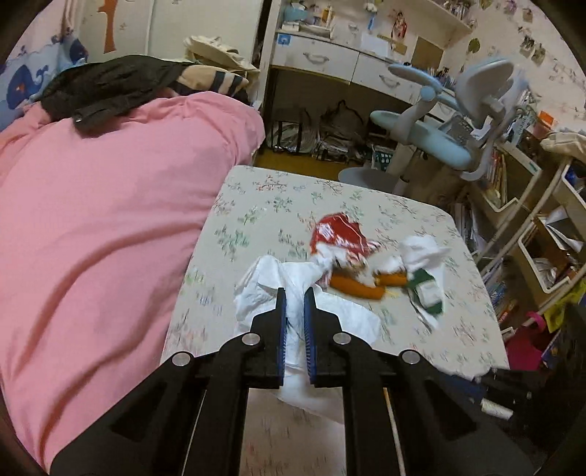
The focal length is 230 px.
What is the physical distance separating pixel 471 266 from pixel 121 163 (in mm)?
669

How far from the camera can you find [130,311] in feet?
0.532

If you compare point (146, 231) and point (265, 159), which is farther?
point (265, 159)

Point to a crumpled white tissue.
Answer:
[263,289]

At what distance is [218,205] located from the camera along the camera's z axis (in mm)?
325

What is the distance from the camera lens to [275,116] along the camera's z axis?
1.379m

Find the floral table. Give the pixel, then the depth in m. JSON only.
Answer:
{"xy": [256, 205], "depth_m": 0.346}

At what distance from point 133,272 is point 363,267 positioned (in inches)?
9.94

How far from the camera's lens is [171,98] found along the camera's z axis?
1.475 feet

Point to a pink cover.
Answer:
(92, 219)

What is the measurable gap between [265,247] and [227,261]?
0.054 meters

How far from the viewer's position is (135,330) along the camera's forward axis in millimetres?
158

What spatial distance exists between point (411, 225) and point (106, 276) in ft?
1.591

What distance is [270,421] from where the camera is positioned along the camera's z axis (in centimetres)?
15.2

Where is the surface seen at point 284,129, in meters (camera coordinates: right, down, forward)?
(-0.049, -0.699, 1.339)

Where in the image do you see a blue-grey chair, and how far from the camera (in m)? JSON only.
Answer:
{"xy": [440, 131], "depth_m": 0.613}

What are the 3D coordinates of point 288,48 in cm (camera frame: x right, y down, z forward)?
(-1.4, -92.5, 81.2)

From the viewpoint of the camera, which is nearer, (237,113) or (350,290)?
(350,290)

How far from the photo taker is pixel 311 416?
161 mm

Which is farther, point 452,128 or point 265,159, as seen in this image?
point 265,159

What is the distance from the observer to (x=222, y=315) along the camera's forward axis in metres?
0.217
